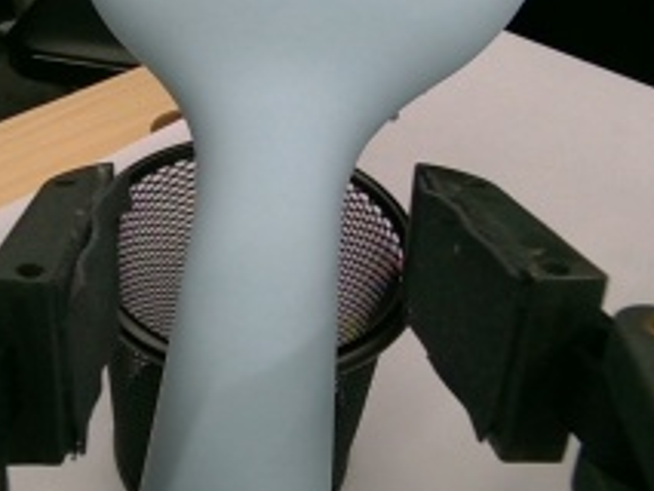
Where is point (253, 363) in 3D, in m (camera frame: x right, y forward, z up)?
(-0.010, 0.085, -0.015)

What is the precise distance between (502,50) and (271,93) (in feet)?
1.475

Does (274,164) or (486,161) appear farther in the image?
(486,161)

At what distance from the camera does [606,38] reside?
65.3 cm

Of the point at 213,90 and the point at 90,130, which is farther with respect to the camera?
the point at 90,130

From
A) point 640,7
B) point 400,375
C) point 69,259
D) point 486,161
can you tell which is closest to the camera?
point 69,259

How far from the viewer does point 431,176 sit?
0.106m

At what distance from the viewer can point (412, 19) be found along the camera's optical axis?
92mm

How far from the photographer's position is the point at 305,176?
0.307 ft

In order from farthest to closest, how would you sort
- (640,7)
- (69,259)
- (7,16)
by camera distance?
(7,16) > (640,7) > (69,259)

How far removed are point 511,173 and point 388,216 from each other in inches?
8.46

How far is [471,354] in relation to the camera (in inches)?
3.63

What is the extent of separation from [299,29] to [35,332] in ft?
0.171

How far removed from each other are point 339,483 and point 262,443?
0.509ft

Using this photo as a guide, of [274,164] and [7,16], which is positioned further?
[7,16]

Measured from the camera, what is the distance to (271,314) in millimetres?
87

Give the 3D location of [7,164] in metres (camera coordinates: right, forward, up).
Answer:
(-0.187, 0.366, 0.048)

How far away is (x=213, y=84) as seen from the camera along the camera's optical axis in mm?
92

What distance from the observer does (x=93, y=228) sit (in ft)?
0.294

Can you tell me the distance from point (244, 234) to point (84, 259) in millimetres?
22

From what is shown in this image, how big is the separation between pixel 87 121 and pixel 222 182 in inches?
13.81

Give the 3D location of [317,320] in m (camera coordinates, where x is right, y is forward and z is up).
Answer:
(-0.002, 0.091, -0.010)

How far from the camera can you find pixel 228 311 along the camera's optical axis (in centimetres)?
8.7
